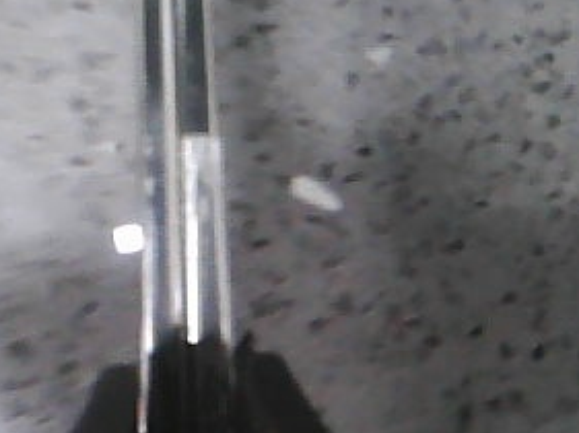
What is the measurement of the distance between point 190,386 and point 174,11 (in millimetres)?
54

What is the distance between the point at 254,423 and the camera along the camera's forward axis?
0.099 m

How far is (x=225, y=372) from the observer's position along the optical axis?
0.142 m

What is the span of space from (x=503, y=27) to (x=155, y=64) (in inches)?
1.99

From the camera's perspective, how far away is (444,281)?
0.502 ft

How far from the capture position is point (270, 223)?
0.490ft

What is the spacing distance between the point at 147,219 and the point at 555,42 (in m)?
0.064

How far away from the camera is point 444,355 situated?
15.4 centimetres

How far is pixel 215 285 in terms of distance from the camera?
0.486 ft

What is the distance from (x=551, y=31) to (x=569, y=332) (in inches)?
1.72

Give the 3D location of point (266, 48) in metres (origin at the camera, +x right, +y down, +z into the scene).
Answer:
(-0.003, -0.024, 0.147)

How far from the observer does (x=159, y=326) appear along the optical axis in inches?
5.87

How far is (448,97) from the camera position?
0.151 m

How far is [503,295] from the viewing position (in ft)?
0.505

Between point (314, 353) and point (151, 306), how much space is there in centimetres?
2.5

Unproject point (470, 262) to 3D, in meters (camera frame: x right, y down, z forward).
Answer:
(0.026, 0.007, 0.153)

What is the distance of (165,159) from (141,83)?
0.012m

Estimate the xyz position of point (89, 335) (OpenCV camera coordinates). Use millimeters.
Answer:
(-30, 18, 149)
